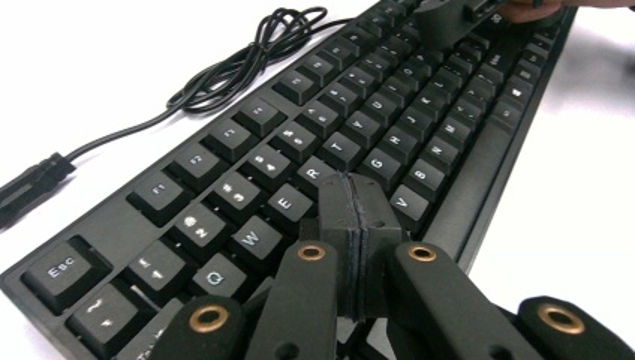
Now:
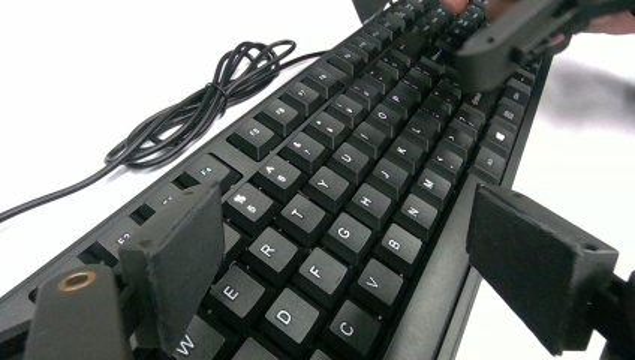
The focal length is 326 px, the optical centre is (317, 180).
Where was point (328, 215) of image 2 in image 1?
[363, 150]
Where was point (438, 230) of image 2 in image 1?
[458, 167]
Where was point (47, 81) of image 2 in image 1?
[109, 42]
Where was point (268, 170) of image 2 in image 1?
[310, 111]
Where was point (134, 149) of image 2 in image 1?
[190, 97]
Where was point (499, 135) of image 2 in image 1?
[515, 92]
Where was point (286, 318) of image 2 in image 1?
hidden
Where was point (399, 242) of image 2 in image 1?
[424, 173]
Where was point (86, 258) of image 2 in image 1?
[166, 173]
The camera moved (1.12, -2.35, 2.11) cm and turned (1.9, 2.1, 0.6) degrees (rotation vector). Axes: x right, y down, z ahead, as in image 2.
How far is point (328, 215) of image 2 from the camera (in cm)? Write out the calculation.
In image 1: (363, 150)
Lens distortion: small
Corrected for the turn = (363, 150) rotated by (-1.9, -2.1, -0.6) degrees = (351, 161)
Parallax in y = 161 − 215 = -54 px
Pixels from centre = 161 − 180 = -19 px
Depth = (focal length × move down − pixels from centre × move ahead) ÷ parallax = (326 × (-2.35) − (-19) × 2.11) ÷ (-54) = (-766.1 − (-40.09)) ÷ (-54) = -726.01 ÷ (-54) = 13.4 cm
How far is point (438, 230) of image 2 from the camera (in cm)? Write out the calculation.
In image 1: (458, 167)
Lens distortion: small
Corrected for the turn = (458, 167) rotated by (-1.9, -2.1, -0.6) degrees = (444, 177)
Parallax in y = 177 − 230 = -53 px
Pixels from centre = 177 − 180 = -3 px
Depth = (focal length × move down − pixels from centre × move ahead) ÷ parallax = (326 × (-2.35) − (-3) × 2.11) ÷ (-53) = (-766.1 − (-6.33)) ÷ (-53) = -759.77 ÷ (-53) = 14.3 cm
